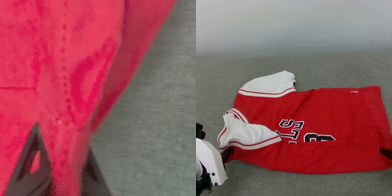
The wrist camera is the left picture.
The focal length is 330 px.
Range to point 143,105? Reply in plain English.

12.5 cm or so.

Estimate the distance between the camera and point 192,150. Reply in plain English.

The camera is 12.3 cm from point 192,150.

Depth estimate for point 141,83, please. Reply in plain English.

Somewhere near 12.5 cm.

Where along the depth axis is point 138,151, counting from the camera? Reply in plain English.

Its depth is about 12.6 cm.

Find the depth of point 112,141. Reply in plain English.

Around 12.8 cm.

What's the camera depth reading for point 6,47? Reply in plain English.

12.5 cm or so.

Give me the range from the camera to point 25,98. Reply in plain English.

Its depth is about 12.8 cm.

Roughly how far is point 112,141 from point 6,47 in the actual scene? Reply in plain English.

It comes to 5.5 cm.

